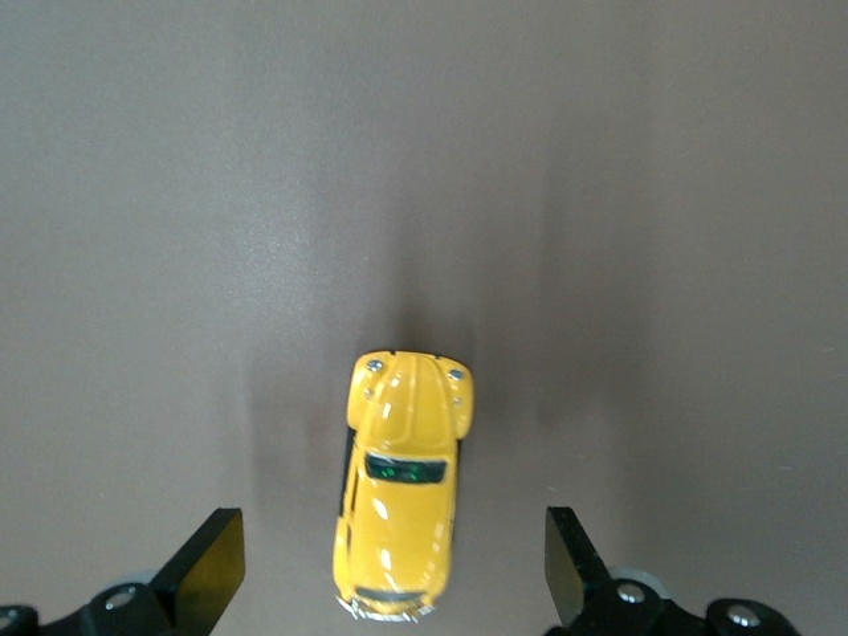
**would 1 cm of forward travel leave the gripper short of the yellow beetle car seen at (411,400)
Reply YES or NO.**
YES

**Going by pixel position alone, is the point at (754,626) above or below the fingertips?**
below

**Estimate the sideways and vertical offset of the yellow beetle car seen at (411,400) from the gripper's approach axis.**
0.4 cm right, 3.3 cm up

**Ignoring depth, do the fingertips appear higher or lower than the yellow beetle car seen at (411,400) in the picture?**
lower

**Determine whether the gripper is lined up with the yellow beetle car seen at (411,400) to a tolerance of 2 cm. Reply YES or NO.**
NO

